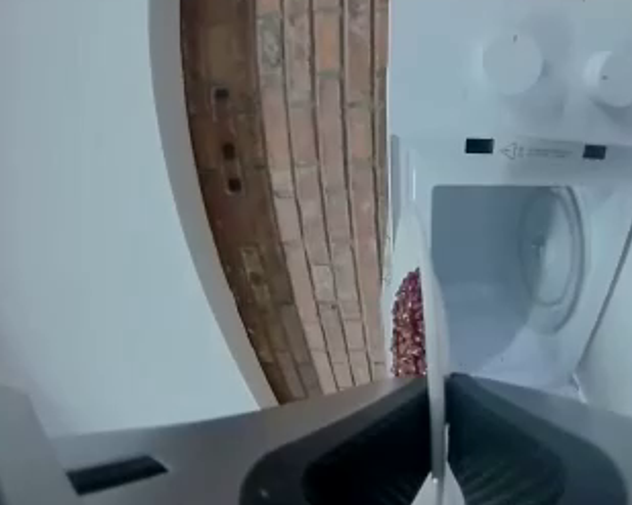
Estimate how far from the lens the plate @ (434, 385) is. Answer in a sentence. Answer: I'd say 9.4 cm.
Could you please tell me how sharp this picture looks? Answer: Rather soft and slightly blurry
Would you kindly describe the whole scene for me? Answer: The view looks past dark gripper fingers holding a thin white item, with something speckled and reddish beside it. A white appliance stands open on the right, showing a pale interior with a round piece inside. Brickwork runs through the middle, and a plain pale surface fills the left.
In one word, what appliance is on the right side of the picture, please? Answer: Microwave
